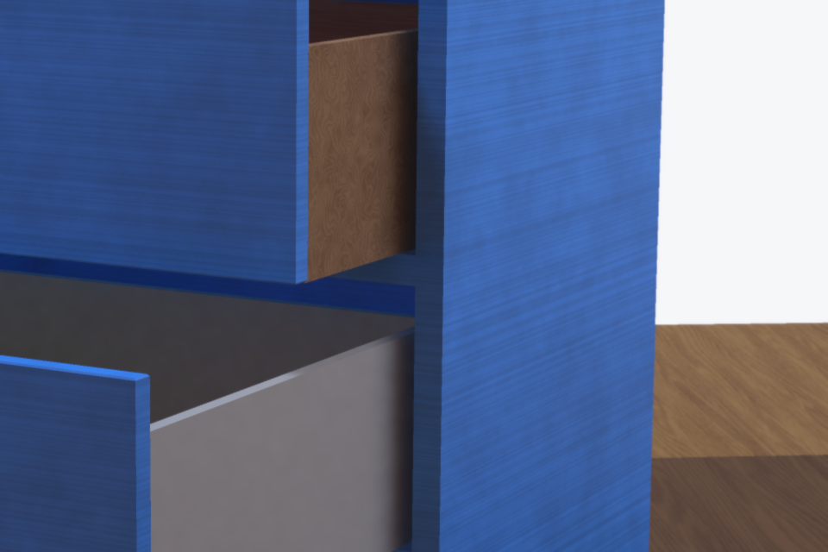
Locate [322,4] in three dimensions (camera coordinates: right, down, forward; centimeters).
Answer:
(-5.9, -17.4, 159.0)

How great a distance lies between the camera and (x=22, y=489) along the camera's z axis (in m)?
1.171

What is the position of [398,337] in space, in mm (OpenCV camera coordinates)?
(-9, 34, 1371)

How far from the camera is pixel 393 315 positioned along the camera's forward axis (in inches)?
56.44

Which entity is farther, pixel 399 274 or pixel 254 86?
pixel 399 274

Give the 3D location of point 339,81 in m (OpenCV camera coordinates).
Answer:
(-0.038, -0.100, 1.282)

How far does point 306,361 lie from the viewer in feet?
4.803

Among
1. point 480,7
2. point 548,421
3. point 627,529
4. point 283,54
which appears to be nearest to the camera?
point 283,54

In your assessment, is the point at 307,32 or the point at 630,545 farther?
the point at 630,545

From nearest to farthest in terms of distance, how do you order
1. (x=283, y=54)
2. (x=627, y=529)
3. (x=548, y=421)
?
1. (x=283, y=54)
2. (x=548, y=421)
3. (x=627, y=529)

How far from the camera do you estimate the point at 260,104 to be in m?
1.250

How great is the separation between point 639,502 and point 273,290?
313 mm

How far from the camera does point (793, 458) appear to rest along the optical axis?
2.352 metres

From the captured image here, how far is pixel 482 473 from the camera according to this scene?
4.653ft

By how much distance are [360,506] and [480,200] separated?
0.601 feet

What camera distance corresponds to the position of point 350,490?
1335mm

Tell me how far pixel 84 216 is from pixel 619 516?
47.2cm

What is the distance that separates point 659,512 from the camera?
2158 millimetres

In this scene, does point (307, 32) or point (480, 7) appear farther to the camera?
point (480, 7)

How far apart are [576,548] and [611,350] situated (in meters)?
0.127

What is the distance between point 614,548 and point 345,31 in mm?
376

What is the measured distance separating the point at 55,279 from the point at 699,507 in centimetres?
81.9

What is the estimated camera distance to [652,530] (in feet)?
6.905
